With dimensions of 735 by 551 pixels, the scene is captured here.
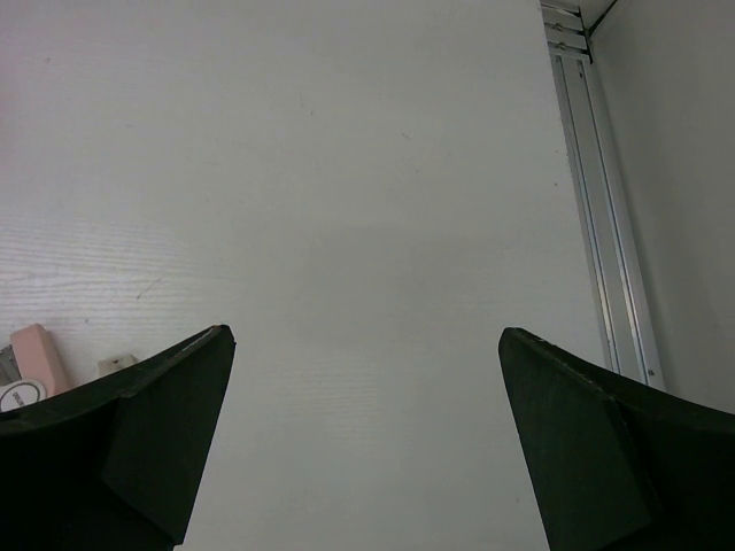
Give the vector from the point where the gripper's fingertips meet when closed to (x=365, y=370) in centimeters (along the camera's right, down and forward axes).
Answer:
(0.2, 5.2, 19.3)

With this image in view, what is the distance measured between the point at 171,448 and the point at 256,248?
0.256m

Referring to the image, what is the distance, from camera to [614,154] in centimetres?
53.3

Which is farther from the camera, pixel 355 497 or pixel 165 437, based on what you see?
pixel 355 497

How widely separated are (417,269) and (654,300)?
28.9cm

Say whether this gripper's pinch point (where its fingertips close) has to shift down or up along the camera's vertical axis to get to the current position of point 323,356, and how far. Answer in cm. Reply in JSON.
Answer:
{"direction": "down", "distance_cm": 4.1}

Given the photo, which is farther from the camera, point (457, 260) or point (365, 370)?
point (457, 260)

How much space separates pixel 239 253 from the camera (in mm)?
347

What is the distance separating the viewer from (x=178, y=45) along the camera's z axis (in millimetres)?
390

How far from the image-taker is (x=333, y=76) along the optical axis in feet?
1.379

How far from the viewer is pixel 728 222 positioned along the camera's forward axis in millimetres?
426

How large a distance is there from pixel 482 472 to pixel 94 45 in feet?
1.519

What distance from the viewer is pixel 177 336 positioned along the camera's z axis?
1.039ft

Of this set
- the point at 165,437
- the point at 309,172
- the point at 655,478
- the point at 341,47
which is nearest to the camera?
the point at 655,478

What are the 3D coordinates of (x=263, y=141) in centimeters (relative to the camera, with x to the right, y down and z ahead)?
(-8.4, -11.1, 38.1)

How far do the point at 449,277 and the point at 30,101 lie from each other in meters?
0.358

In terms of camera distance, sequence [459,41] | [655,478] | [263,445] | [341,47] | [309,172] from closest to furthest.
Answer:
[655,478]
[263,445]
[309,172]
[341,47]
[459,41]

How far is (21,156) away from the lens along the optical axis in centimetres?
32.9

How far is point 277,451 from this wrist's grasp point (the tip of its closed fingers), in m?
0.199

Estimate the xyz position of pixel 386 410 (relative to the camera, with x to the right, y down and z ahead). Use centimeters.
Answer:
(1.7, 10.2, 33.7)

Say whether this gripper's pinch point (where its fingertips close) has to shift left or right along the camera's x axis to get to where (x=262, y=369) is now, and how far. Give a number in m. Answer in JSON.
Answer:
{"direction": "left", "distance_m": 0.072}

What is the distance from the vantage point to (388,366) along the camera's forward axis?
0.347m

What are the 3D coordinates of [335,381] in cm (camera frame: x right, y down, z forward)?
(-2.0, 8.0, 33.4)

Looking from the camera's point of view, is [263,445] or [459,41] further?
[459,41]

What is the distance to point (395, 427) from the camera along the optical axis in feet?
1.097

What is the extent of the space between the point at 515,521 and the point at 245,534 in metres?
0.195

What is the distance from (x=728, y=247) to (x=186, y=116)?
0.507 metres
